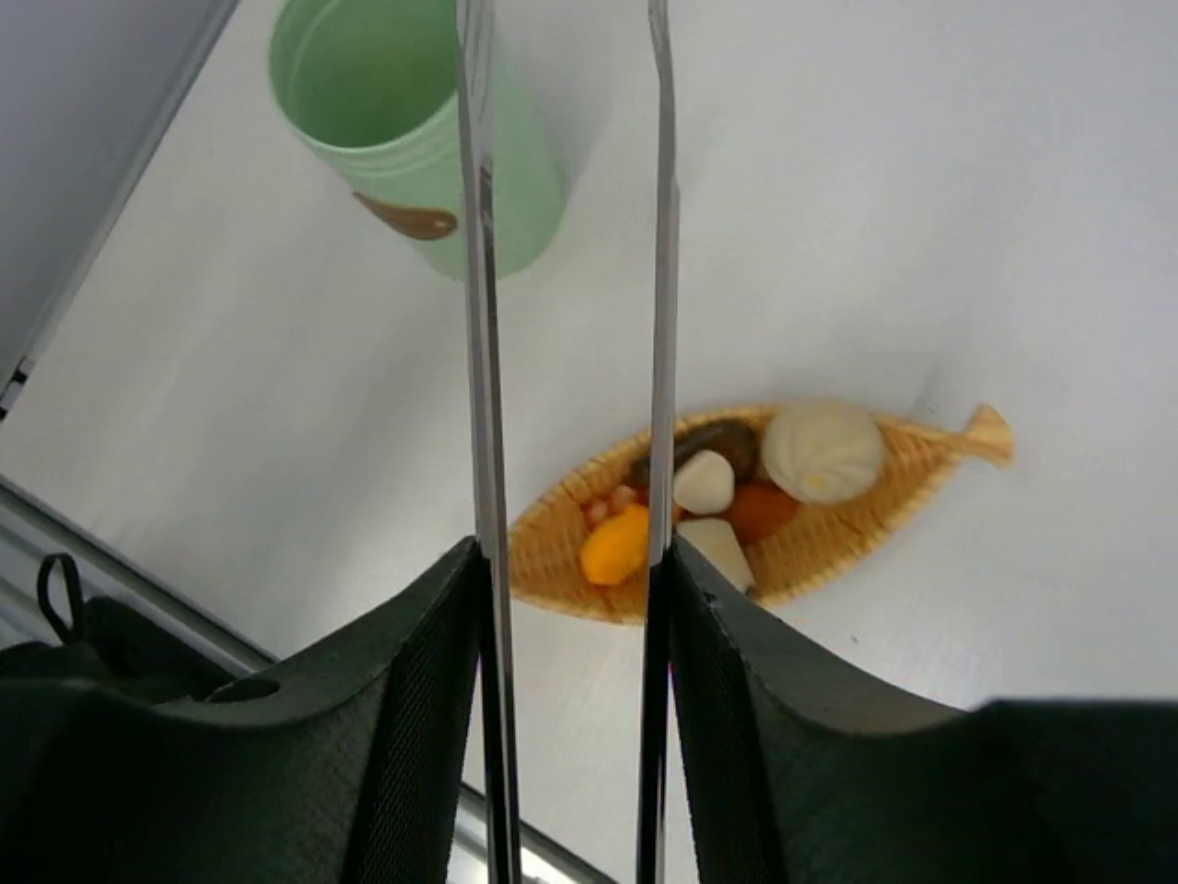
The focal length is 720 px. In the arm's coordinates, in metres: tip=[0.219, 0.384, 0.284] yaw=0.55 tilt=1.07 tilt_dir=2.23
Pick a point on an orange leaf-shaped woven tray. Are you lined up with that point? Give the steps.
Orange leaf-shaped woven tray: at (884, 500)
Spot straight below the gripper: (662, 570)
Gap right in the image ≈ 0.114 m
Gap up in the image ≈ 0.035 m
Image right, in the arm's axes = (cos(yaw), sin(yaw)) = (cos(0.55), sin(0.55)) = (0.853, 0.523)
Image up, in the arm's axes = (-sin(yaw), cos(yaw)) = (-0.523, 0.853)
Move = gap right · image right + gap up · image up = 0.114 · (0.853, 0.523) + 0.035 · (-0.523, 0.853) = (0.079, 0.089) m
Goal = tip + move = (0.219, 0.384) + (0.079, 0.089) = (0.298, 0.473) m
Length of the move = √(0.079² + 0.089²) = 0.119 m
Lined up (within 0.02 m)? 0.119 ≥ 0.02, so no
